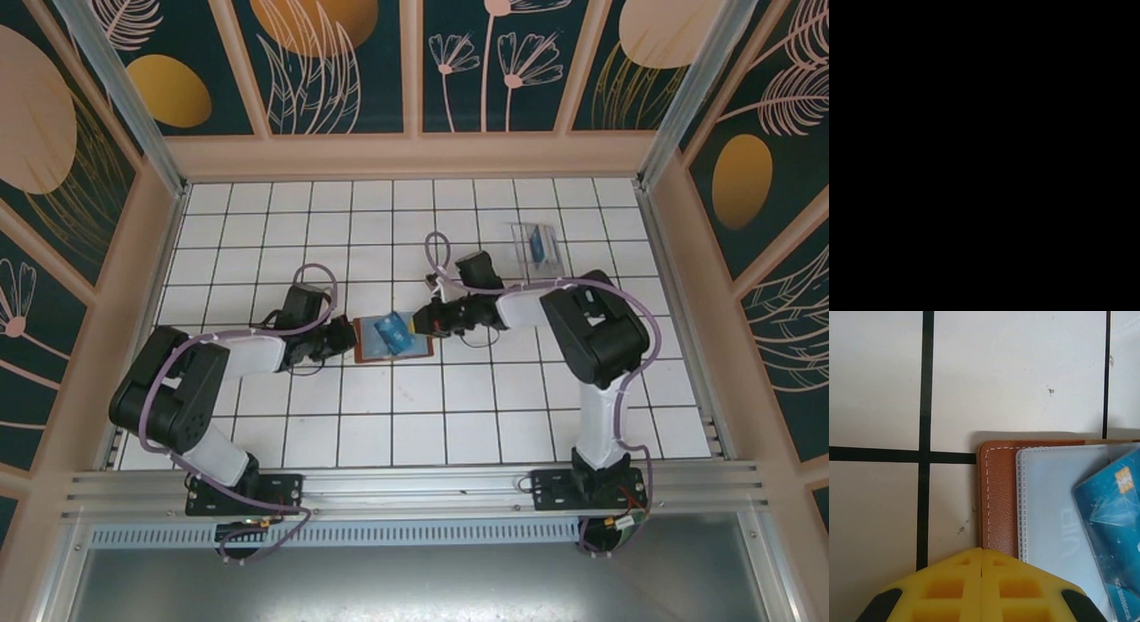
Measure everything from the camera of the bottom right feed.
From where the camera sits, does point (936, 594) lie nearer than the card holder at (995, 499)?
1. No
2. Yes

2. Yes

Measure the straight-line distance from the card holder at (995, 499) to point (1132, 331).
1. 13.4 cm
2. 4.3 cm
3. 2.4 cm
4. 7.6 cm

1. 13.4 cm

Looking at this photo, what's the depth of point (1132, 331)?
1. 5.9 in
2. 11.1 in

1. 5.9 in

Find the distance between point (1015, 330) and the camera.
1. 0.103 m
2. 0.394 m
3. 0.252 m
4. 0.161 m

1. 0.103 m

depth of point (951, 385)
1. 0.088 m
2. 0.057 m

1. 0.088 m

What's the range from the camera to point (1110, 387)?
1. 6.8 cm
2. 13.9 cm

2. 13.9 cm

